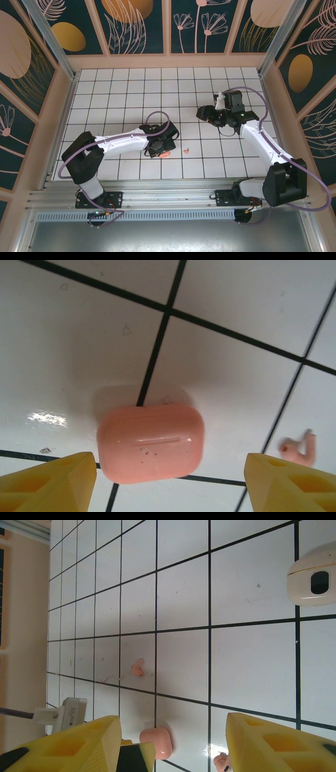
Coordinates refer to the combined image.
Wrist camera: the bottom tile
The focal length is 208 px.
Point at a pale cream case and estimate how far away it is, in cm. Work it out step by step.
Position in the image: (315, 580)
Opposite edges: (311, 553), (311, 605)
Size in pixels = 605 - 553 = 52 px
Actual size ≈ 4.6 cm
Depth = focal length · actual size / size in pixels = 208 · 4.6 / 52 = 18.4 cm
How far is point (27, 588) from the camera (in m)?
0.70
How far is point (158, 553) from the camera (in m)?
0.34
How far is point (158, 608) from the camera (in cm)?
33.5
